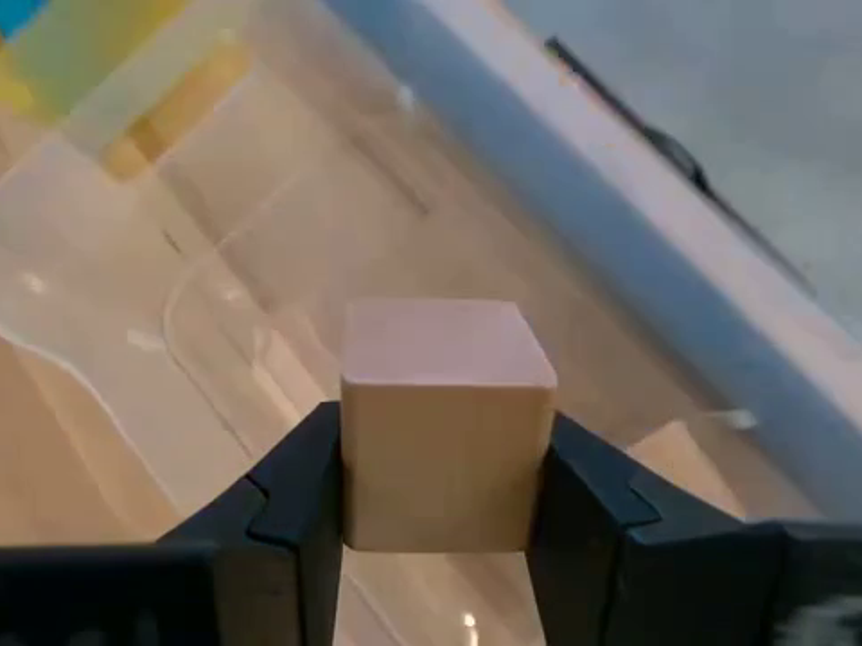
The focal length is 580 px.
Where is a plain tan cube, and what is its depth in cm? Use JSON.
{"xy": [448, 370], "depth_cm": 8.2}
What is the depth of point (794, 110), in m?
0.197
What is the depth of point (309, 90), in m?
0.228
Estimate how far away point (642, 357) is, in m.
0.192
